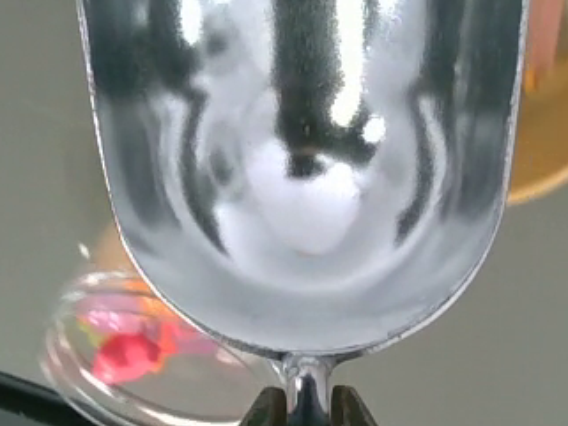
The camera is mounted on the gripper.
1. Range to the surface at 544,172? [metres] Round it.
0.16 m, roughly.
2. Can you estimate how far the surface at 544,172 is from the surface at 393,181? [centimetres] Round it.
Estimated: 7 cm.
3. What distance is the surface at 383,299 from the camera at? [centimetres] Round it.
Maybe 11 cm.
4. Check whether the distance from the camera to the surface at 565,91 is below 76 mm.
No
